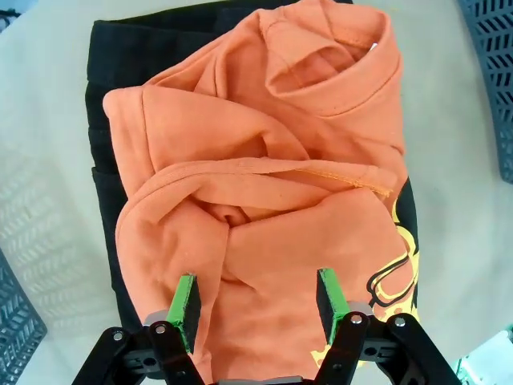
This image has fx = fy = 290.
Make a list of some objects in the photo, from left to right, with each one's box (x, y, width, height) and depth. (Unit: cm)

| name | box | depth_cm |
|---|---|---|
| black folded garment | [86, 0, 210, 332] | 16.0 |
| orange shirt | [104, 0, 314, 381] | 14.3 |

